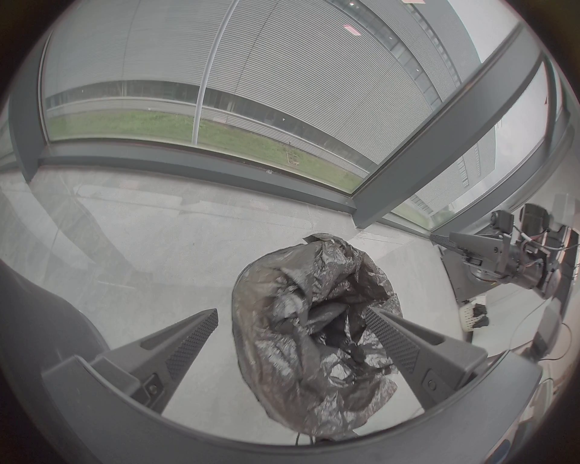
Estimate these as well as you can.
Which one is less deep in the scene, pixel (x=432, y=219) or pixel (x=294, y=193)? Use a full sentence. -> For pixel (x=432, y=219) versus pixel (x=294, y=193), closer to the camera is pixel (x=294, y=193).
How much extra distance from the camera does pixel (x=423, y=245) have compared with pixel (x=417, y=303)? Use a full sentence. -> The depth of pixel (x=423, y=245) exceeds that of pixel (x=417, y=303) by 49.8 centimetres.
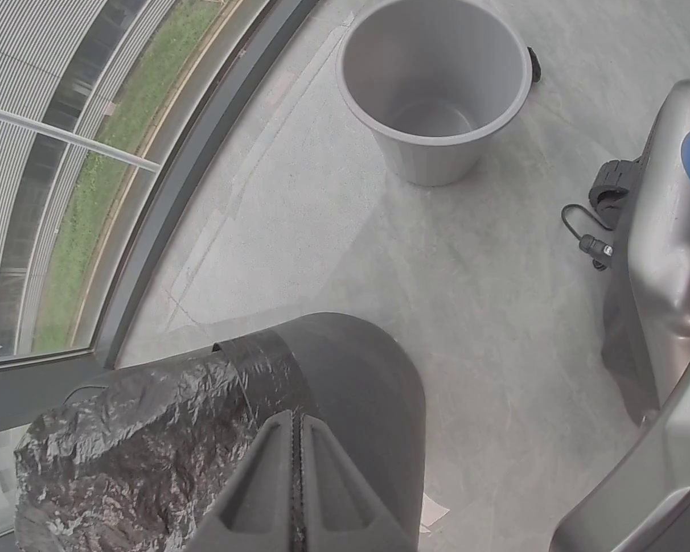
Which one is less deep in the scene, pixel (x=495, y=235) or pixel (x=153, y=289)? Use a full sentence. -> For pixel (x=495, y=235) versus pixel (x=153, y=289), closer to the camera is pixel (x=495, y=235).
